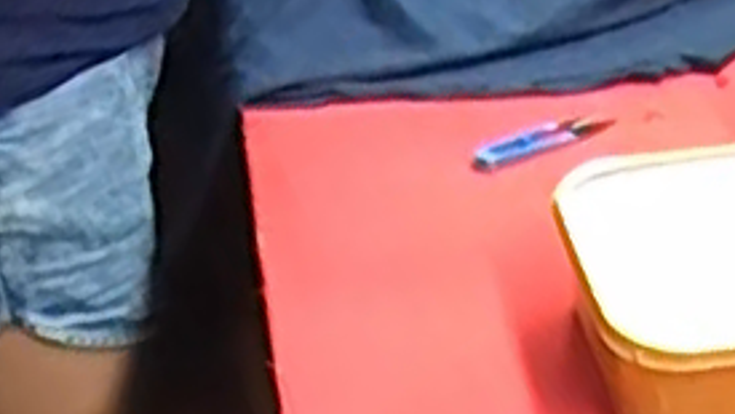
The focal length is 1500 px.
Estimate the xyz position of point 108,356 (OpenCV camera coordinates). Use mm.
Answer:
(-186, 107, 1090)

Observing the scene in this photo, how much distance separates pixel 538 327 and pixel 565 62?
34.9cm

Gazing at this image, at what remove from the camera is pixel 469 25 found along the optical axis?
105.4 centimetres

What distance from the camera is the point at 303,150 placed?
96.5 cm

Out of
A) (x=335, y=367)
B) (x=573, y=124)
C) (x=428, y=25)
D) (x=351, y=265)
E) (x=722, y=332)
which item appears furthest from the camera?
(x=428, y=25)

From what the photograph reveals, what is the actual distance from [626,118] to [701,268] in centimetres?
30.4

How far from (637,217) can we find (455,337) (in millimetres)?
116

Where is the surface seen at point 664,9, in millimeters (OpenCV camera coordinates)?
(222, -148, 1110)

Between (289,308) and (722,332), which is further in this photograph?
(289,308)

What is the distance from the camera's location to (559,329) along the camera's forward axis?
2.502 ft

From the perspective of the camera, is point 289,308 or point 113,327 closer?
point 289,308

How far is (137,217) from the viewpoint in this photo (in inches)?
42.84

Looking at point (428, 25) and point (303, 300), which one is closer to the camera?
point (303, 300)

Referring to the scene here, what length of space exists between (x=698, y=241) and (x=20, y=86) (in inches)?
19.66

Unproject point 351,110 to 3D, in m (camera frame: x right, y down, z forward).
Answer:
(-0.011, -0.065, 1.007)

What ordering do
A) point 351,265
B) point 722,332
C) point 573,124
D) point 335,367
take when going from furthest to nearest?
point 573,124, point 351,265, point 335,367, point 722,332

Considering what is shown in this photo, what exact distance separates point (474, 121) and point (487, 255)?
0.561 feet

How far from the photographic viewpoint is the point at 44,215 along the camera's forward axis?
1.031 m

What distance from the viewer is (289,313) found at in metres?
0.779

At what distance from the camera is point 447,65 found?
1.042 m

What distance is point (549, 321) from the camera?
77.0 centimetres

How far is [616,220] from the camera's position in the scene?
2.337ft

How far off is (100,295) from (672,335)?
542 millimetres
